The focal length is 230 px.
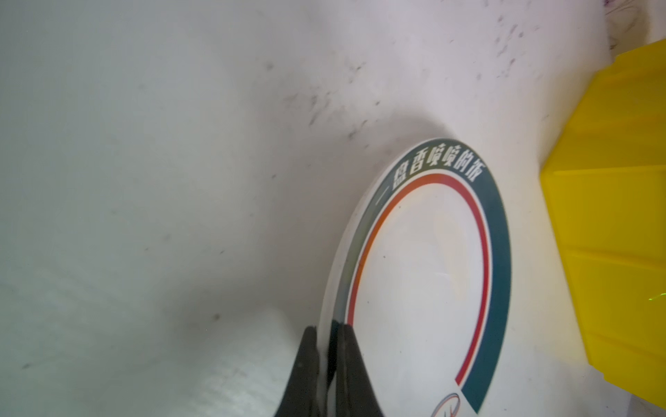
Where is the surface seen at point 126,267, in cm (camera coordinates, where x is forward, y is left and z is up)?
(7.7, 6.7, -1.9)

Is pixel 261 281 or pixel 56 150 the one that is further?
pixel 261 281

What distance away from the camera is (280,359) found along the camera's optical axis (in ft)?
0.344

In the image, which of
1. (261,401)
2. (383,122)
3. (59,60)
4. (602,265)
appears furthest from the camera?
(602,265)

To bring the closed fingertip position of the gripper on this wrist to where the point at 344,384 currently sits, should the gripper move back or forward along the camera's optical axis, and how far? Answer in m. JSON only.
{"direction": "back", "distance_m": 0.030}

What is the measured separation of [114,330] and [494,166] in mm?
236

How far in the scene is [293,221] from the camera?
0.341 feet

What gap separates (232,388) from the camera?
0.096m

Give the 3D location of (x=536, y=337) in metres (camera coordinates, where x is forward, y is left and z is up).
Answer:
(0.237, -0.211, -0.126)

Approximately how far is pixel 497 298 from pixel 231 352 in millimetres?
196

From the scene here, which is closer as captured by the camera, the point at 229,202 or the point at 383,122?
the point at 229,202

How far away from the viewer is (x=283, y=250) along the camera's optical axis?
0.337 ft

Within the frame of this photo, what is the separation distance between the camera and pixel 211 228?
0.088 metres

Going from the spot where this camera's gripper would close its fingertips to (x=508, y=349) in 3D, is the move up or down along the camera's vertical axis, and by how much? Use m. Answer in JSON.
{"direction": "down", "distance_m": 0.070}

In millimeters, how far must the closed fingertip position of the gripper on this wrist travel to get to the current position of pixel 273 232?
47

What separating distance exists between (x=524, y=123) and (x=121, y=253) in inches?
11.05

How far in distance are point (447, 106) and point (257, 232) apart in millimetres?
139

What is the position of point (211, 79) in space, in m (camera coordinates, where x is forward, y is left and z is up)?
(0.085, 0.043, 0.043)

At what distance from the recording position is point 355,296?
0.375 feet

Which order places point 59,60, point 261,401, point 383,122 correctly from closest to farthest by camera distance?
point 59,60 → point 261,401 → point 383,122

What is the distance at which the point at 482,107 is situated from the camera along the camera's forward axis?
0.170 meters

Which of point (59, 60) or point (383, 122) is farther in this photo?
point (383, 122)

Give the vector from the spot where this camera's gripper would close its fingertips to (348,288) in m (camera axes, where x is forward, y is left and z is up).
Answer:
(0.011, -0.009, 0.016)

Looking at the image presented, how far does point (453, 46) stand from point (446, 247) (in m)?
0.122

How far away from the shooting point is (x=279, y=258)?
0.102 m

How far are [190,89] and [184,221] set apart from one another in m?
0.044

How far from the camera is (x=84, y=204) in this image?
7.1 cm
